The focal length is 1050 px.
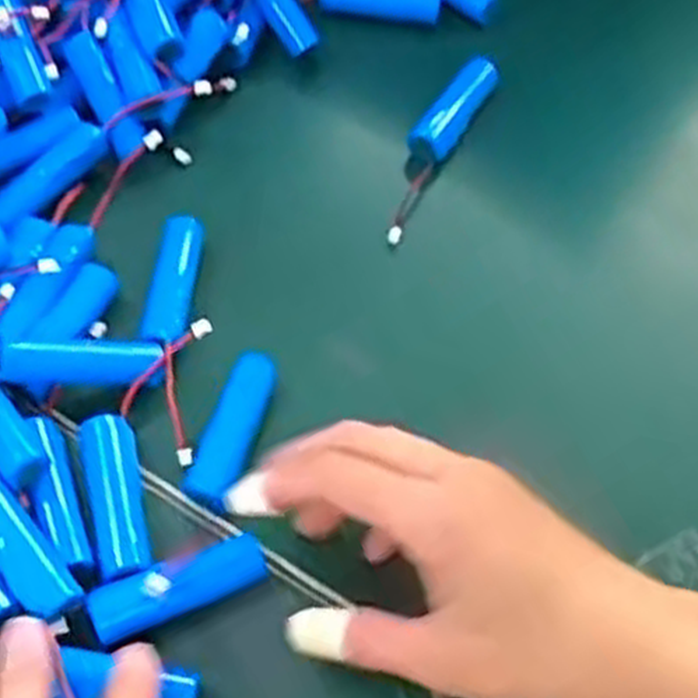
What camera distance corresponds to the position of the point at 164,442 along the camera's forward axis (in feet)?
1.44

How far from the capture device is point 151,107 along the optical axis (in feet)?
1.70

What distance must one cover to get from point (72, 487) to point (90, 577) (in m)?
0.04

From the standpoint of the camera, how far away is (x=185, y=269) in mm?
472

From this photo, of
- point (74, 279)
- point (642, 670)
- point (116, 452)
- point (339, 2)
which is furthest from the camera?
point (339, 2)

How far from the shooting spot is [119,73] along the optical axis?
515mm

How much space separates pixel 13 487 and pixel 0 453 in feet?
0.05

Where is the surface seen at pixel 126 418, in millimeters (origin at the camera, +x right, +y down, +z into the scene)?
(-93, 29, 438)

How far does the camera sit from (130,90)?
51.1cm

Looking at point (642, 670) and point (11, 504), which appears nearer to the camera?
point (642, 670)

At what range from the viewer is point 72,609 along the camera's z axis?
37.4 centimetres

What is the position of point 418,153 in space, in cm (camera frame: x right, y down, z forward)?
(3.5, -9.8, 52.8)

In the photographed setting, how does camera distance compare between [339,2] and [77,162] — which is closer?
[77,162]

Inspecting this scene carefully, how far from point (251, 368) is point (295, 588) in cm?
9.6

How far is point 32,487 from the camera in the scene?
405 millimetres

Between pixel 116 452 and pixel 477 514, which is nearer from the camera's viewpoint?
pixel 477 514

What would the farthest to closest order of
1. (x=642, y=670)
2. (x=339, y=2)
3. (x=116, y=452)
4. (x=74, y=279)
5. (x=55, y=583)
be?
(x=339, y=2) > (x=74, y=279) > (x=116, y=452) > (x=55, y=583) > (x=642, y=670)

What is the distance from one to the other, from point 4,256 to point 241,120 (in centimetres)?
15.6

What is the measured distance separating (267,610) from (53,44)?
0.30m

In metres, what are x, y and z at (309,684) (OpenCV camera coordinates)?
(-0.015, 0.127, 0.397)

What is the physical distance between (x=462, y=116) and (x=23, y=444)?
27.2 centimetres

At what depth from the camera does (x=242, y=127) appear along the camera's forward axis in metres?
0.55

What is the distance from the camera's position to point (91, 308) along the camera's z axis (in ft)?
1.53
